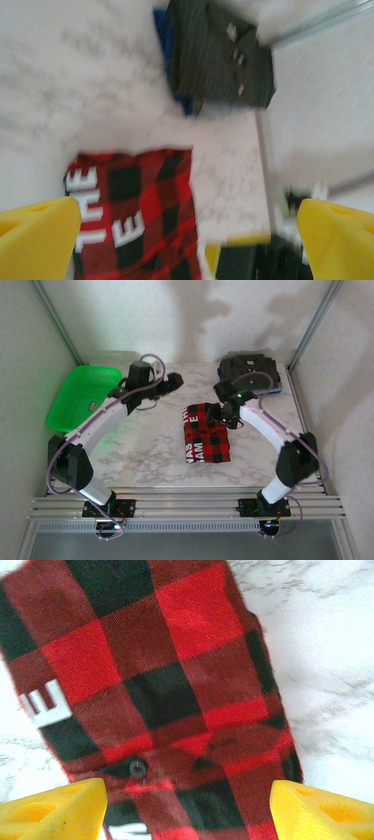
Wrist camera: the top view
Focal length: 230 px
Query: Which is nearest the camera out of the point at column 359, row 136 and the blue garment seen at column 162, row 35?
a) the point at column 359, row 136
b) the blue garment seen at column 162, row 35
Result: b
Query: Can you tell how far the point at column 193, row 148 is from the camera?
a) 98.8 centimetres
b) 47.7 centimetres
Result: b
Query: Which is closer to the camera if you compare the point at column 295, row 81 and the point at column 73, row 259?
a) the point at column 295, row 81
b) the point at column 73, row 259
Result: b
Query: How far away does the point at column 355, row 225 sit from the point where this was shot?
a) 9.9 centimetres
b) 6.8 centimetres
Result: b
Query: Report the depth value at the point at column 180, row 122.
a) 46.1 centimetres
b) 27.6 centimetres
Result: a
